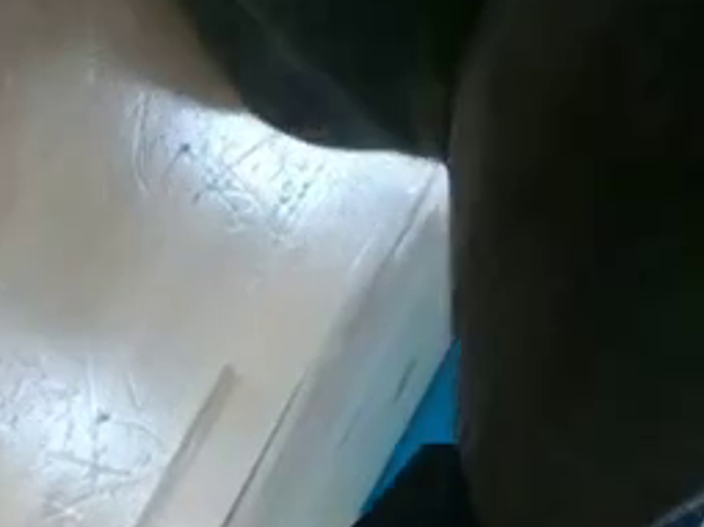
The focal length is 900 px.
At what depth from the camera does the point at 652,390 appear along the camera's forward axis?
72 millimetres

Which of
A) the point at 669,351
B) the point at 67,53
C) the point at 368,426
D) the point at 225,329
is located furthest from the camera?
the point at 368,426

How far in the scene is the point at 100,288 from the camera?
0.596 feet

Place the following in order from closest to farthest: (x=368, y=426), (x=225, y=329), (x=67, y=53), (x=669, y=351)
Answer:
(x=669, y=351) < (x=67, y=53) < (x=225, y=329) < (x=368, y=426)

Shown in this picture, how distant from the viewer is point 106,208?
0.579 ft

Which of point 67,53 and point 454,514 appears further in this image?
point 67,53

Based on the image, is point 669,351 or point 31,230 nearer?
point 669,351

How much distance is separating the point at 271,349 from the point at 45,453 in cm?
8.1

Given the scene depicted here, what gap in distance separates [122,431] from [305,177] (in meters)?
0.080

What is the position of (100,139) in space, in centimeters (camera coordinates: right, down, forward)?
(-4.5, -2.2, 16.9)

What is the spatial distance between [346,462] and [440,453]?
239 mm

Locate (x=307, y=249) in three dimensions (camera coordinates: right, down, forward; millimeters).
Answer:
(-12, -3, 252)

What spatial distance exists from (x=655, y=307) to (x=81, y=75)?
0.389ft

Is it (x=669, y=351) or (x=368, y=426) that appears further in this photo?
(x=368, y=426)

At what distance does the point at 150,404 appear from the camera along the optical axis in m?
0.209

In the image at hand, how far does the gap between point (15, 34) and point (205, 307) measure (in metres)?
0.086

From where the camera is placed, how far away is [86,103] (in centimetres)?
16.4

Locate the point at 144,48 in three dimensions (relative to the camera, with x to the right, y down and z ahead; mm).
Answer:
(-38, -39, 172)

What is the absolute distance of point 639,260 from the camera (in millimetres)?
75

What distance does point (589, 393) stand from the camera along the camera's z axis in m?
0.077

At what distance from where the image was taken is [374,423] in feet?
1.126

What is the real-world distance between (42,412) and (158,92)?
0.217 feet

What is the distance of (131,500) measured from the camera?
0.215 meters
